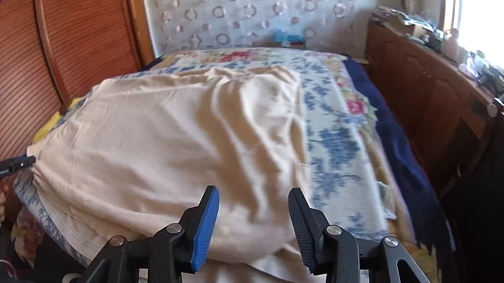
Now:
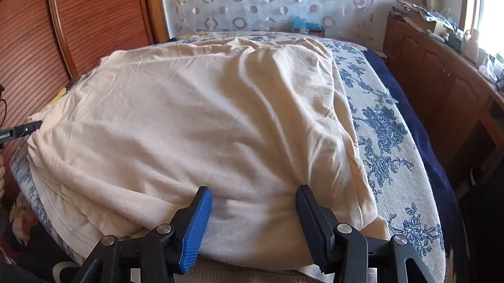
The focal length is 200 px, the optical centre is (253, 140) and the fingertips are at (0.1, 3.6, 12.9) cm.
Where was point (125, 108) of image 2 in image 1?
[119, 139]
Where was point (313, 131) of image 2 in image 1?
[267, 158]
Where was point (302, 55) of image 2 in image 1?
[268, 85]
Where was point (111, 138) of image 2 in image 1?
[109, 167]
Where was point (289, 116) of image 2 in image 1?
[249, 146]
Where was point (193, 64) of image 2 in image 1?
[174, 96]
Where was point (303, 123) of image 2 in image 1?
[260, 152]
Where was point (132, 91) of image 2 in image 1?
[123, 122]
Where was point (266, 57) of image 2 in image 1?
[235, 90]
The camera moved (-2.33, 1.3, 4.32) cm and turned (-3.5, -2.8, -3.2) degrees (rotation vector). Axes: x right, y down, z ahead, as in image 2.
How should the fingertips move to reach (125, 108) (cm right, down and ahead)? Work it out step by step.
In image 1: (119, 139)
Lens distortion: too large to triangulate
Depth by eye ≈ 21.9 cm
Right of the camera ≈ -16.6 cm
Down from the camera ≈ -4.1 cm
From the fingertips = (right, down, depth) − fingertips = (-16.6, -4.1, 21.9) − (0.1, 3.6, 12.9) = (-16.7, -7.7, 9.0) cm
Between the fingers? no
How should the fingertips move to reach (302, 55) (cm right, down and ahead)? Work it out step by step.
In image 1: (268, 85)
Lens distortion: too large to triangulate
Depth by eye ≈ 23.6 cm
Right of the camera ≈ 6.5 cm
Down from the camera ≈ -11.0 cm
From the fingertips = (right, down, depth) − fingertips = (6.5, -11.0, 23.6) − (0.1, 3.6, 12.9) = (6.4, -14.6, 10.7) cm
Between the fingers? no
